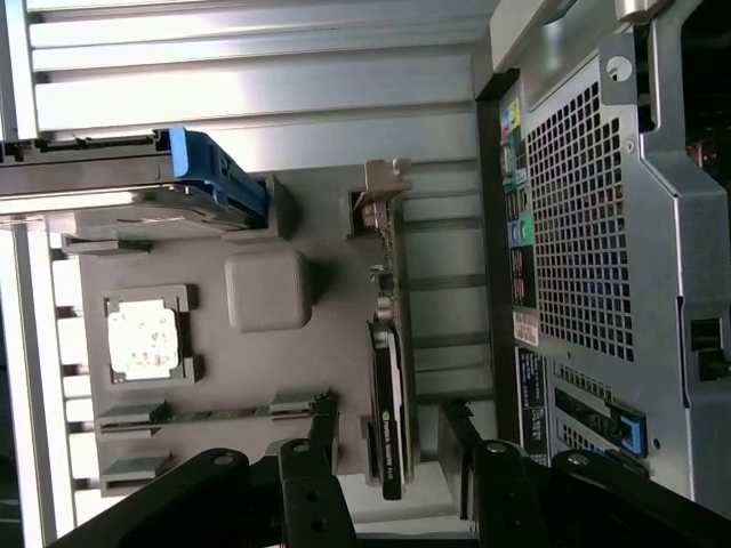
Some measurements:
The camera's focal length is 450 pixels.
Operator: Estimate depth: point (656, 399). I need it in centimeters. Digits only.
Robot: 15.5
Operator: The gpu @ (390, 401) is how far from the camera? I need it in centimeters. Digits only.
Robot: 22.8
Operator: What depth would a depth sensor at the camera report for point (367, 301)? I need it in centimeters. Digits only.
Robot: 30.4
